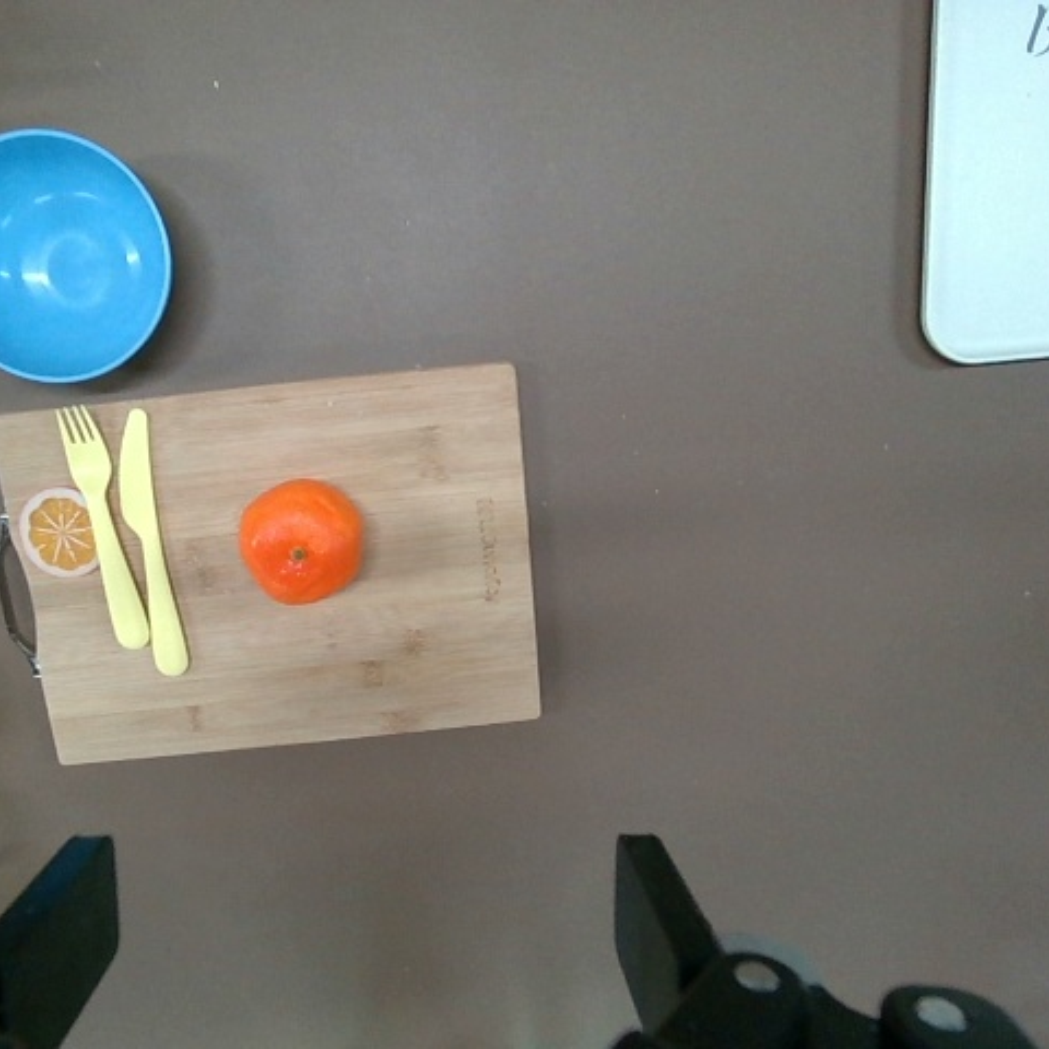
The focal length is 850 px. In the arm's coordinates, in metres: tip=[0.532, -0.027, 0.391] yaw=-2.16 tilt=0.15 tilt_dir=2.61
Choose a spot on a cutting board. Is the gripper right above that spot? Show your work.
Cutting board: at (427, 645)
Where the gripper would land: (399, 487)
Error right in the image ≈ 0.016 m
Error up in the image ≈ -0.106 m
Image right, in the arm's axes = (cos(yaw), sin(yaw)) = (cos(-2.16), sin(-2.16)) = (-0.556, -0.831)
Image up, in the arm's axes = (-sin(yaw), cos(yaw)) = (0.831, -0.556)
Move = error right × image right + error up × image up = 0.016 × (-0.556, -0.831) + (-0.106) × (0.831, -0.556) = (-0.097, 0.046) m
New position = tip + move = (0.532, -0.027) + (-0.097, 0.046) = (0.435, 0.019) m
Length of the move = √((-0.097)² + 0.046²) = 0.107 m
Lined up (within 0.02 m)? 0.107 ≥ 0.02, so no
